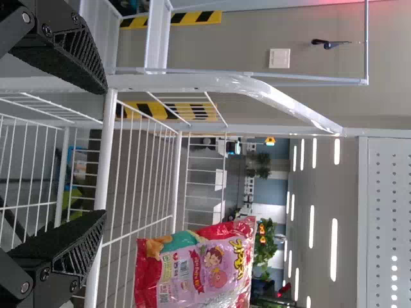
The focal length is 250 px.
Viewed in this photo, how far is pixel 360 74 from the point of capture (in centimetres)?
139.5

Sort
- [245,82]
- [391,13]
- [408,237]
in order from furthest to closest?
[391,13]
[408,237]
[245,82]

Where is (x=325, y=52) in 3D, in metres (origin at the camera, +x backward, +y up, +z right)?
(-1.450, 0.576, 0.701)

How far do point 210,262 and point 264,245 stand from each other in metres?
8.513

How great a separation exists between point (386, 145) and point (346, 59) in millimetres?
1202

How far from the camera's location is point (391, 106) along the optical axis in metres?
1.344

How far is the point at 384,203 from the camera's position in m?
0.436

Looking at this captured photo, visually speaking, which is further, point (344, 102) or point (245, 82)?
point (344, 102)

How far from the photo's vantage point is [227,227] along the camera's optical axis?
1.503ft

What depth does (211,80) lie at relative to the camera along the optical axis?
25.4 centimetres

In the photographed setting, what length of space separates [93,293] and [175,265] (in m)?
0.140

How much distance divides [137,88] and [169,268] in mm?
260

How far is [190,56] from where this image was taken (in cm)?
164.4

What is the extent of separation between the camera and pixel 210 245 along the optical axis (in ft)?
1.343

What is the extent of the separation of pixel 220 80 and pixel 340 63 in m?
1.461

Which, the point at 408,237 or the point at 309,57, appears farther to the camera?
the point at 309,57

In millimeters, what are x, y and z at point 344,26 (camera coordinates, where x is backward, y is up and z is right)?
(-1445, 728, 807)

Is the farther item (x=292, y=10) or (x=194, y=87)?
(x=292, y=10)

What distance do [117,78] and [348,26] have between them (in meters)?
1.616

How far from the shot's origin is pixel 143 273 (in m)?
0.362

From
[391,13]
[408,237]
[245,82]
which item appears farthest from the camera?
[391,13]

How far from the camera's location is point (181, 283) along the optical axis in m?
0.375

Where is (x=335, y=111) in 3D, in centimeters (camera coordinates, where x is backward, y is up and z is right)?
(-140.9, 22.6, 72.9)
